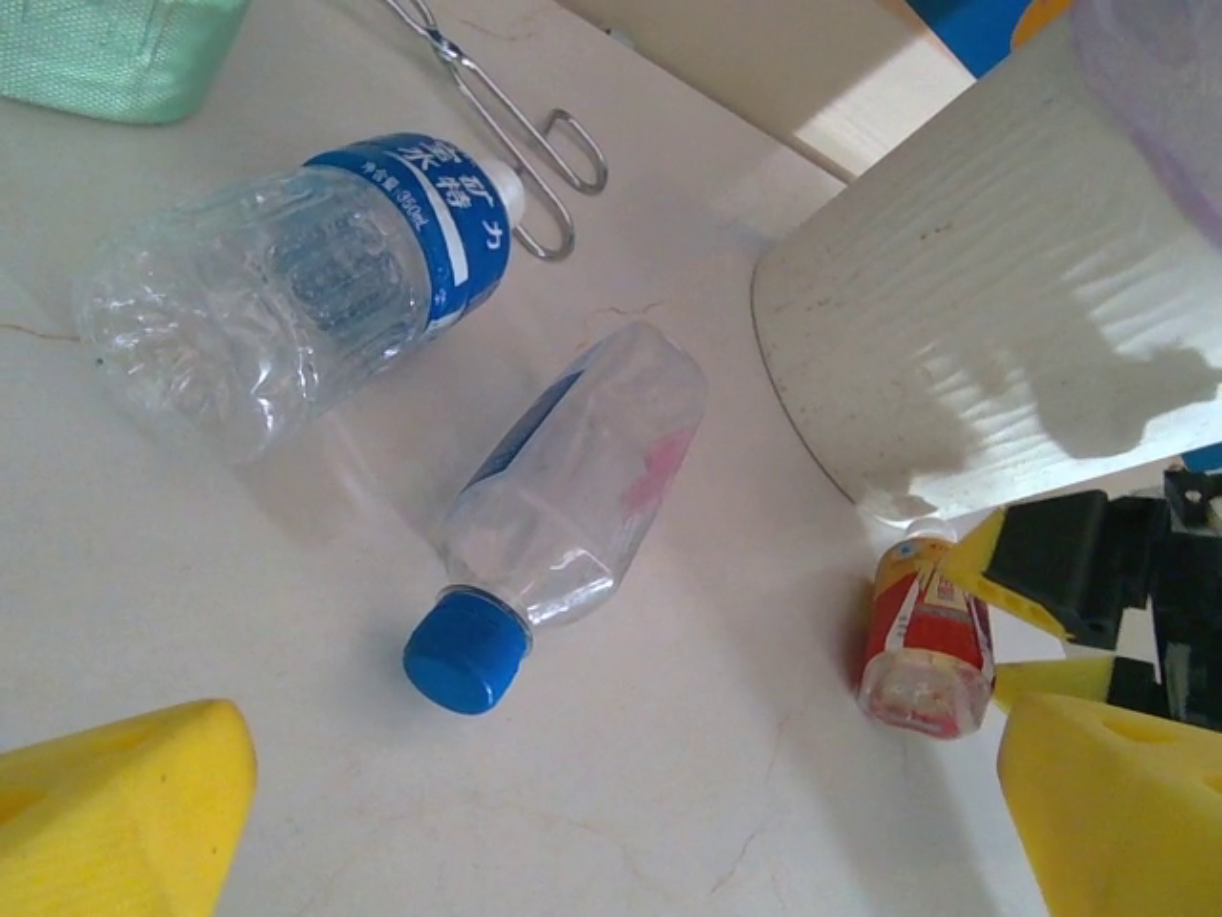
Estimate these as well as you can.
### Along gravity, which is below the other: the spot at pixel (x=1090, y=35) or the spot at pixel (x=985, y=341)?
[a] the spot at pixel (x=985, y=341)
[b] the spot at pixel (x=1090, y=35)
[a]

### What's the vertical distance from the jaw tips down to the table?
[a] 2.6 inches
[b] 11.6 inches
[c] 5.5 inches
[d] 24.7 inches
[c]

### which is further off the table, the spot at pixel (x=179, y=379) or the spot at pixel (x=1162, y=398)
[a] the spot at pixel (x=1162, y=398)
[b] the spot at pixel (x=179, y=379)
[a]

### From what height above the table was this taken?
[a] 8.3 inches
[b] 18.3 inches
[a]

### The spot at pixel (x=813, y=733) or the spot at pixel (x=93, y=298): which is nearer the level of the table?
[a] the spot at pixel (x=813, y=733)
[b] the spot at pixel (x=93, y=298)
[a]

